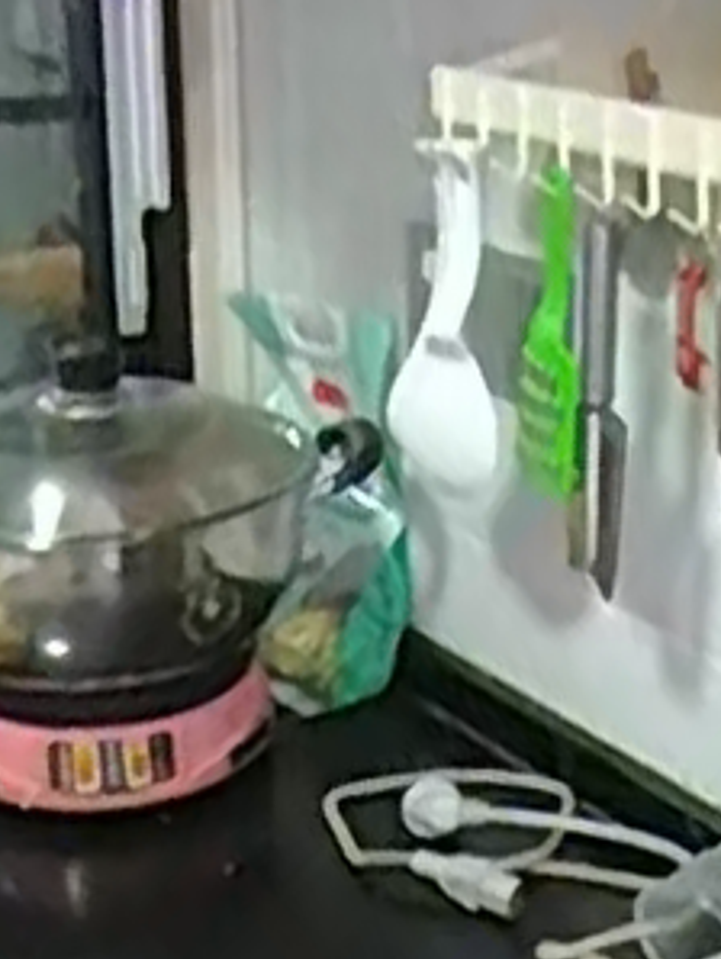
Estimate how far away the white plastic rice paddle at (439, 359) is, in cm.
98.4
